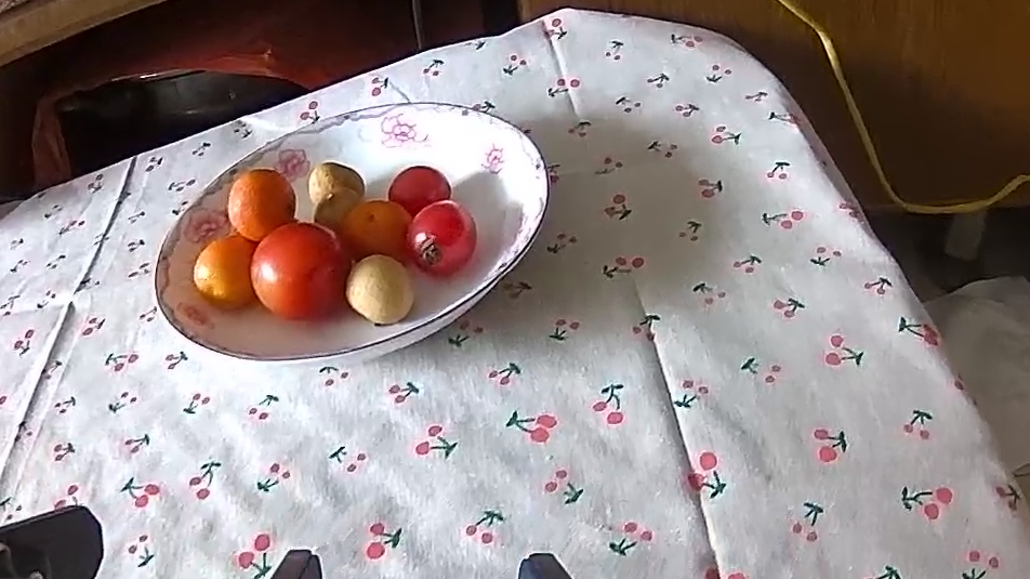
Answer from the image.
Prompt: Direction in the image for moving the cloth at (x=709, y=397) to the small red tomato at (x=444, y=236)? Answer up or down.
Response: up

Prompt: In which horizontal direction must the cloth at (x=709, y=397) be translated to be centred in the frame?
Response: left

Prompt: Does the small red tomato at (x=444, y=236) measure wider than 16 mm?
Response: Yes

Prompt: Is the cloth at (x=709, y=397) sitting left or right of the small red tomato at (x=444, y=236) in the photo?
Response: right

